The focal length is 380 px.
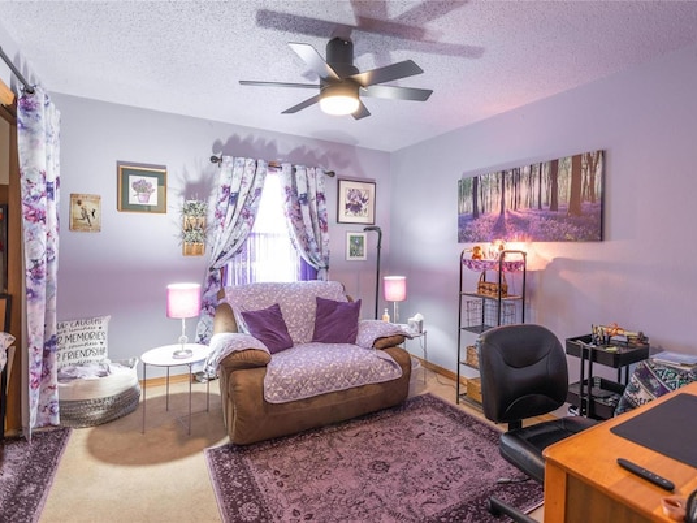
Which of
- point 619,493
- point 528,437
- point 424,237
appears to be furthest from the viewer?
point 424,237

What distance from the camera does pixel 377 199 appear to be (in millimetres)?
4723

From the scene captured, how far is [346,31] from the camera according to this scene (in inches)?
86.1

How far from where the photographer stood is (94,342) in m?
3.10

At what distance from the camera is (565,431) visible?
6.09 feet

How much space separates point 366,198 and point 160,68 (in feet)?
8.48

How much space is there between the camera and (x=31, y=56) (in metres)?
2.46

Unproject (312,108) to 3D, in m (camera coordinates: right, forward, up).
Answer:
(-0.32, 3.33, 1.36)

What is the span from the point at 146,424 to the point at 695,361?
351 centimetres

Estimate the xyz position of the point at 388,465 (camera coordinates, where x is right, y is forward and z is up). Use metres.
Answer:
(0.24, 2.30, -1.24)

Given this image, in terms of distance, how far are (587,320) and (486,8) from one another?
7.30 feet

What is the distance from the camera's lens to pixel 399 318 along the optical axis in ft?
15.4

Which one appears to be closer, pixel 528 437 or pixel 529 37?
pixel 528 437

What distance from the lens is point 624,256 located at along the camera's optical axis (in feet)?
8.59

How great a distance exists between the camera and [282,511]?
1872 mm

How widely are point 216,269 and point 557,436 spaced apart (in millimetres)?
3069

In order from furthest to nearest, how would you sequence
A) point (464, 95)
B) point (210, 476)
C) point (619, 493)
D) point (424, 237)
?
point (424, 237), point (464, 95), point (210, 476), point (619, 493)

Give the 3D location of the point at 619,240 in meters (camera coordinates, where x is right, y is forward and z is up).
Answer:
(1.87, 2.65, 0.15)

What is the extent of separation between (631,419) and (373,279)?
3459 millimetres

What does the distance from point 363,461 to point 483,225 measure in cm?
231

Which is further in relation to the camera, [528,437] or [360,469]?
[360,469]

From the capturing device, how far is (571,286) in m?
2.94
